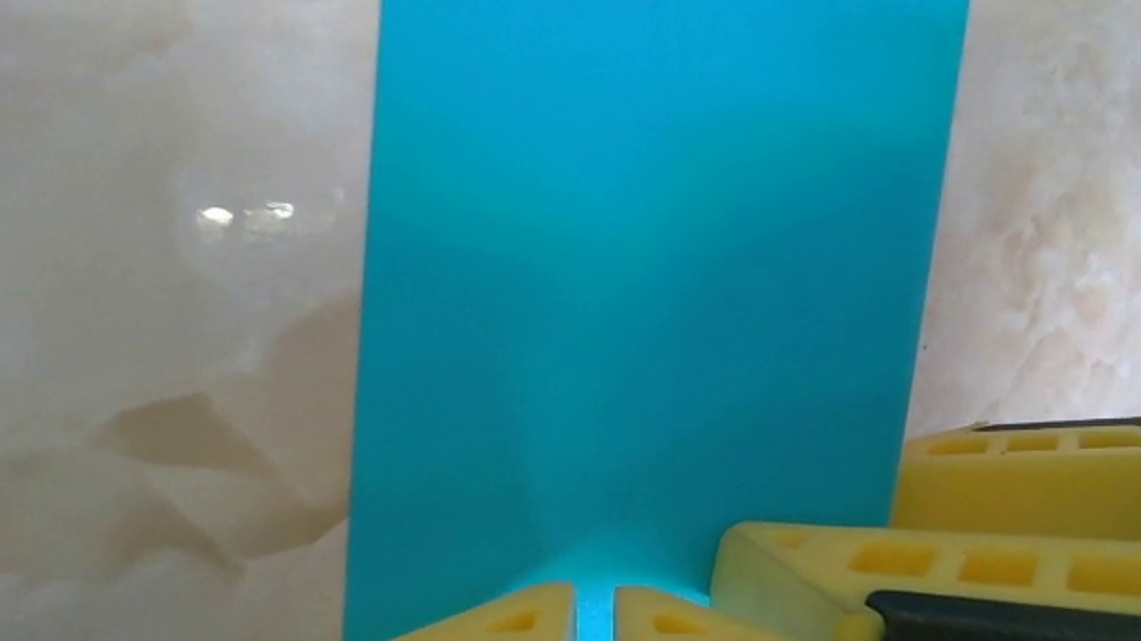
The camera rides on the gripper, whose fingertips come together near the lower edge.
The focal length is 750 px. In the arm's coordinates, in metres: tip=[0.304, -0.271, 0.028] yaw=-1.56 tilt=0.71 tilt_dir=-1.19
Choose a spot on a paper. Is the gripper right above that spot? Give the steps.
Paper: pixel (642, 230)
Going straight down, the gripper lands at: (540, 579)
Error right in the image ≈ 0.018 m
Error up in the image ≈ 0.047 m
Image right, in the arm's axes = (cos(yaw), sin(yaw)) = (cos(-1.56), sin(-1.56)) = (0.011, -1.000)
Image up, in the arm's axes = (-sin(yaw), cos(yaw)) = (1.000, 0.011)
Move = error right × image right + error up × image up = 0.018 × (0.011, -1.000) + 0.047 × (1.000, 0.011) = (0.047, -0.017) m
New position = tip + move = (0.304, -0.271) + (0.047, -0.017) = (0.351, -0.288) m
Distance to move = √(0.047² + (-0.017)²) = 0.050 m
Lined up (within 0.02 m)? 0.050 ≥ 0.02, so no
